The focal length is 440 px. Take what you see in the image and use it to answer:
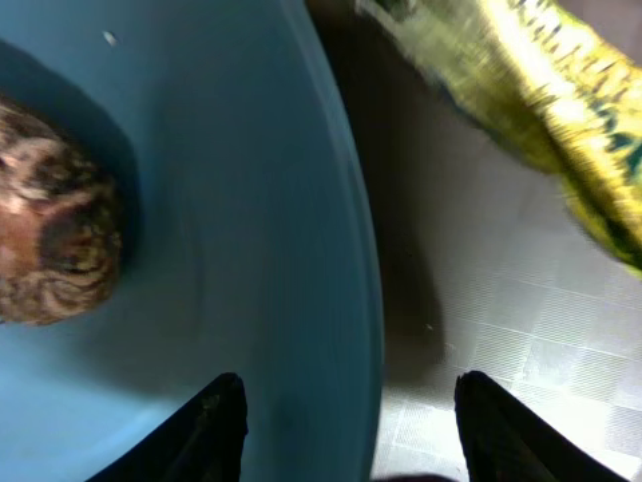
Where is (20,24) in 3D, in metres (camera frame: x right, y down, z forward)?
(-0.065, -0.047, 0.098)

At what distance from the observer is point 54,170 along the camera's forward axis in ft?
0.288

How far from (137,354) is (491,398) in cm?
8.6

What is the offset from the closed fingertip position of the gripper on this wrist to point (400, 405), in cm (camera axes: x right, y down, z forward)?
(1.5, 0.8, 1.5)

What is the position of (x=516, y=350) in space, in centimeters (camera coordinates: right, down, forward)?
(4.8, 2.7, 10.4)

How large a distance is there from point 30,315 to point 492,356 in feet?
0.342

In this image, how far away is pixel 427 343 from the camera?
0.349 ft

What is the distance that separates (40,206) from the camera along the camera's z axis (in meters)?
0.088

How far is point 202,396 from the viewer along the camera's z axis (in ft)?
0.264

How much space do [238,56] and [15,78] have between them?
5.3 cm

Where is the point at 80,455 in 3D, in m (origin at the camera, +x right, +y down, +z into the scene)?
(-0.064, 0.057, 0.119)

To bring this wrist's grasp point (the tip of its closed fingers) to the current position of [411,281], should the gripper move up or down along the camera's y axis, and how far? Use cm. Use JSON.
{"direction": "up", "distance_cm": 2.4}

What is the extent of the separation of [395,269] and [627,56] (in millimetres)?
68

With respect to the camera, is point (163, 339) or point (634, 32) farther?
point (163, 339)

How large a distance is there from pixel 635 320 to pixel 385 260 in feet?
0.204

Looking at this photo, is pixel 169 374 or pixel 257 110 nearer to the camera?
pixel 257 110

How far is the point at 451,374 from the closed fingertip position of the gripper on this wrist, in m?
0.030

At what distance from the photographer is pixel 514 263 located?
0.100 m

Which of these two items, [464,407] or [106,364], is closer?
[464,407]

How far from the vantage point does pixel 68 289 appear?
0.092 metres

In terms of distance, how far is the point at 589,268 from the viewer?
0.321ft

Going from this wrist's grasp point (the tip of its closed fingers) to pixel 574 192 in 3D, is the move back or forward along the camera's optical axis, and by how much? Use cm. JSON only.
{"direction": "back", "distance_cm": 3.9}

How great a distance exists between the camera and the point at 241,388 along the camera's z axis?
0.313 ft

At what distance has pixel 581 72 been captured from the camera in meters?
0.080

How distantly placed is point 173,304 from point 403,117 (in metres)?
0.071
